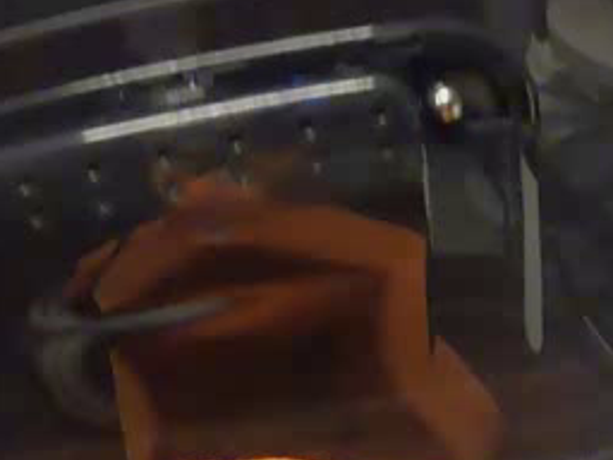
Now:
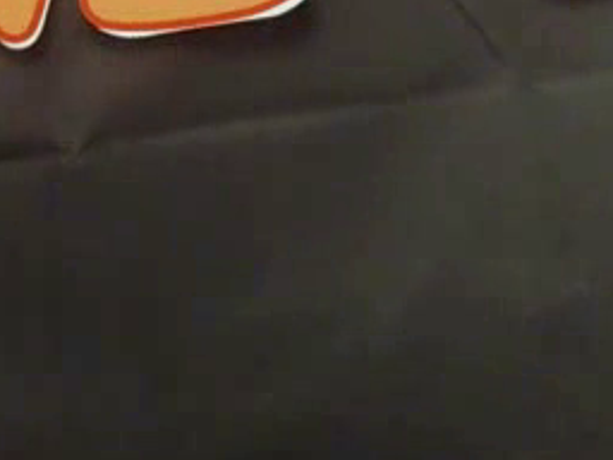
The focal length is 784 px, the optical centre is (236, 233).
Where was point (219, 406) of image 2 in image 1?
hidden
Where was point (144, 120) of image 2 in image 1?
out of view
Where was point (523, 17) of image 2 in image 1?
out of view
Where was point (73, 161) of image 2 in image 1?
out of view
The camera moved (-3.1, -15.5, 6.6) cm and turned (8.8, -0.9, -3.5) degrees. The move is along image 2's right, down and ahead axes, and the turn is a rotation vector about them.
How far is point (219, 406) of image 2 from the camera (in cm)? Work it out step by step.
Match in image 1: hidden, so can't triangulate
Depth: about 58.4 cm
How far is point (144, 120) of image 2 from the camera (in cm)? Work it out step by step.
Match in image 1: out of view, so can't triangulate
Depth: about 50.8 cm
